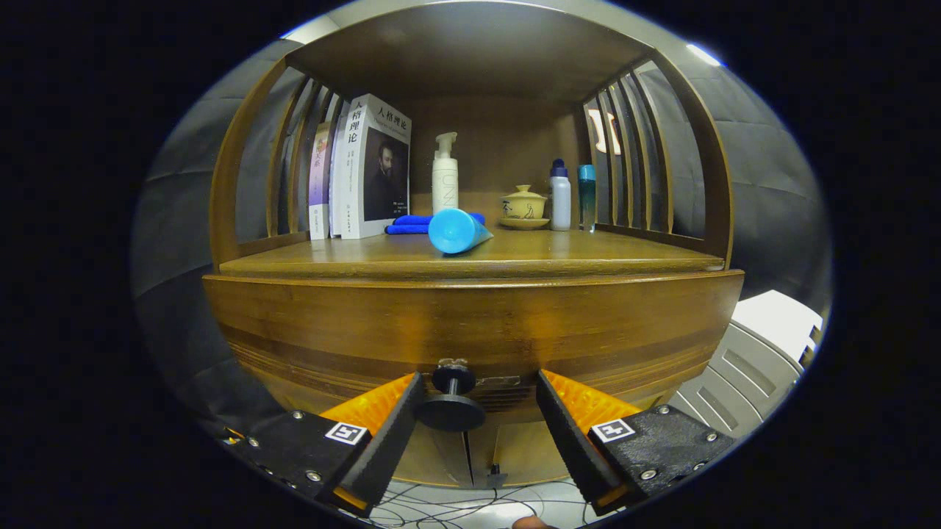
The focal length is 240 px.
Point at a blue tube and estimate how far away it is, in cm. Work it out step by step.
Location: (456, 230)
Edges: (432, 242), (476, 218)
Span in the image = sqrt((476 - 432)**2 + (242 - 218)**2) = 50 px
Physical span ~ 3.4 cm
Depth = focal length * physical span / span in the image = 240 * 3.4 / 50 = 16.3 cm
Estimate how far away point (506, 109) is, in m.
0.422
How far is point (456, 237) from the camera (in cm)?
15.6
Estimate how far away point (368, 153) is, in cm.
28.8
